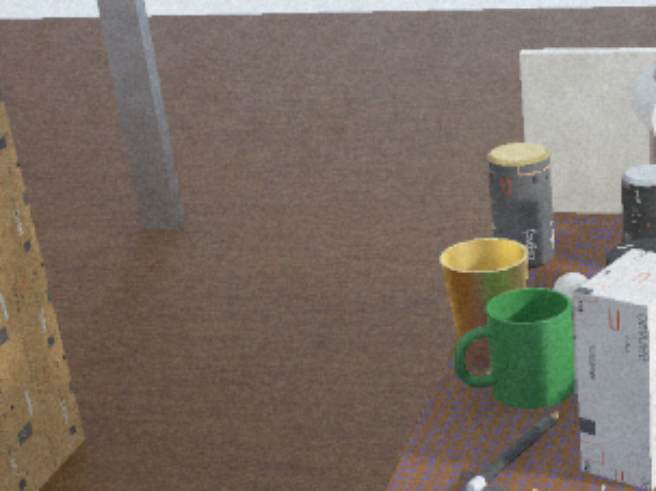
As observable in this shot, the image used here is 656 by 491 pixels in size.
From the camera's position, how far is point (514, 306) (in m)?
1.16

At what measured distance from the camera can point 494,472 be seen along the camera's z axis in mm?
1021

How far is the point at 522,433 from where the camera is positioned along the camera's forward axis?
1084mm

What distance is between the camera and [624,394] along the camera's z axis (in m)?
0.96

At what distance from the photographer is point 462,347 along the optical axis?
3.646 ft

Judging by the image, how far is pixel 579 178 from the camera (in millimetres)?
1654

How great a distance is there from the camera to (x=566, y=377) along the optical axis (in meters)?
1.12

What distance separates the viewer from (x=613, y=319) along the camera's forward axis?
0.94 metres
